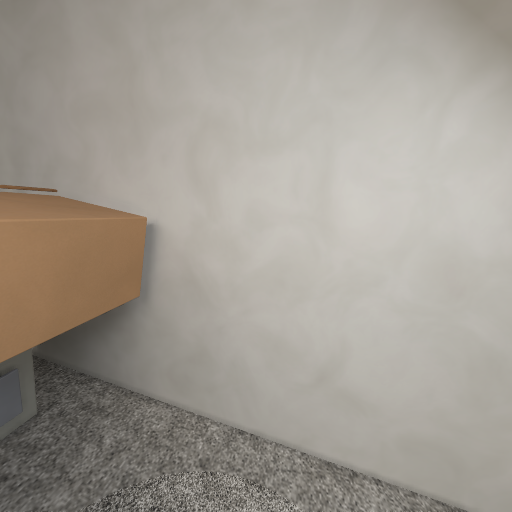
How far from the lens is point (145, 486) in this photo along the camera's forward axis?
118.4cm

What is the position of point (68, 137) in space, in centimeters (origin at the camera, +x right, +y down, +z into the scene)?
(-116.4, -73.6, 141.5)

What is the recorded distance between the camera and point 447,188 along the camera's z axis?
1019 mm

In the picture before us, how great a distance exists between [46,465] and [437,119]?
254.9cm

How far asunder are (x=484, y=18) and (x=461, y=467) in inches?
83.81

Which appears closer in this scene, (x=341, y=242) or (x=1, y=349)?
(x=1, y=349)

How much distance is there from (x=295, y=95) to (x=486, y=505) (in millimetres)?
2410

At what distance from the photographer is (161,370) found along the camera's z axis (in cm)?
161.0

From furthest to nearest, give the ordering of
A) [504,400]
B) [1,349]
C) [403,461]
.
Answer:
[403,461], [504,400], [1,349]

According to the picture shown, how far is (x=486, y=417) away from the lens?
3.839ft

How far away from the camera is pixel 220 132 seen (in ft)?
3.930

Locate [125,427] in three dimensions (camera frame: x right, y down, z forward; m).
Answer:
(-0.832, 1.093, 1.453)

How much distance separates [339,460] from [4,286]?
74.63 inches

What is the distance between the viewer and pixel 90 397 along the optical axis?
1614 millimetres

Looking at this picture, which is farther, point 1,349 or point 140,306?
point 140,306

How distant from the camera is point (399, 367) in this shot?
122.2 centimetres

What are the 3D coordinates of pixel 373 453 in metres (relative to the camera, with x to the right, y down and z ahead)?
(0.700, 1.176, 1.357)

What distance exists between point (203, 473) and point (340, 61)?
2.208 m

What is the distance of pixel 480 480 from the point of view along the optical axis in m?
1.241

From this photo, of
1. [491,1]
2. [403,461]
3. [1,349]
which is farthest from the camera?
[403,461]

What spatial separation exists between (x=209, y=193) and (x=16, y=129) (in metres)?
1.410

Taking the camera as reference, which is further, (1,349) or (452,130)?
(452,130)

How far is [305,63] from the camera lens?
105.0 centimetres
